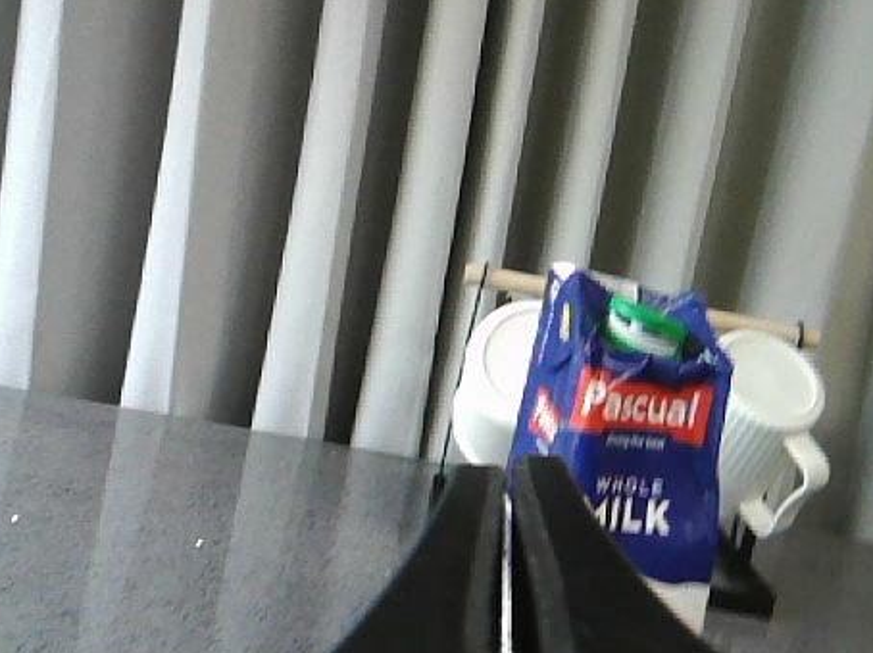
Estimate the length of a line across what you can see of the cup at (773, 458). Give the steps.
Actual size ≈ 12.2 cm
Endpoints: (773, 335), (773, 532)
Apparent size = 532 - 335 = 197 px
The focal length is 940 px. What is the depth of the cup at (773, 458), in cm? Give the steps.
Distance from the camera = focal length · actual size / apparent size = 940 · 12.2 / 197 = 58.2 cm
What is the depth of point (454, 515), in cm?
9.8
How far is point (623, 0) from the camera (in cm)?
75.2
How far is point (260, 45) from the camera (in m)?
0.765
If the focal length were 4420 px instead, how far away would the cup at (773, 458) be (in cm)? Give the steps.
Distance from the camera = focal length · actual size / apparent size = 4420 · 12.2 / 197 = 273.7 cm
